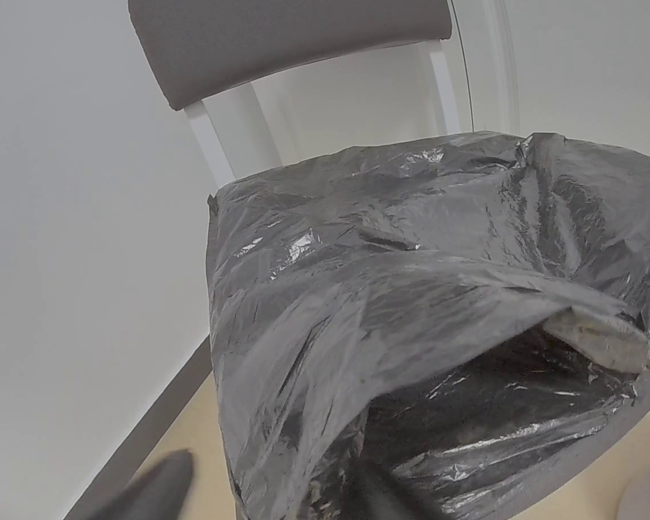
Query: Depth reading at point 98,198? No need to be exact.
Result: Approx. 481 millimeters.
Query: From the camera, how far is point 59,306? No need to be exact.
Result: Approx. 411 millimeters.
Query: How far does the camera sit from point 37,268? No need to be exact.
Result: Approx. 375 millimeters.
